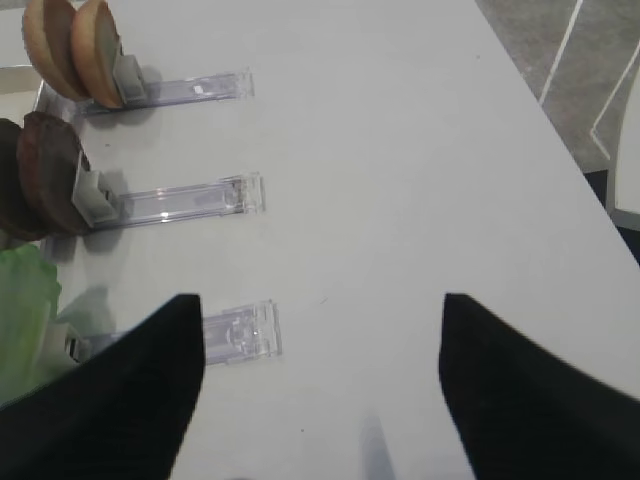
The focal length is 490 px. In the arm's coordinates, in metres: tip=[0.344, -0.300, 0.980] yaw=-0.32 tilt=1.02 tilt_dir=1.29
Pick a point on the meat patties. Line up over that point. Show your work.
Meat patties: pixel (45, 171)
Where the gripper would land: (337, 478)
Error right in the picture ≈ -0.191 m
Error up in the picture ≈ 0.173 m
Picture right, in the arm's axes = (cos(yaw), sin(yaw)) = (cos(-0.32), sin(-0.32)) = (0.949, -0.315)
Picture up, in the arm's axes = (-sin(yaw), cos(yaw)) = (0.315, 0.949)
Move = error right * picture right + error up * picture up = -0.191 * (0.949, -0.315) + 0.173 * (0.315, 0.949) = (-0.127, 0.224) m
Target = tip + move = (0.344, -0.300) + (-0.127, 0.224) = (0.217, -0.076) m
Distance to move = sqrt((-0.127)^2 + 0.224^2) = 0.257 m
Lined up before the move (within 0.02 m)? 0.257 >= 0.02, so no
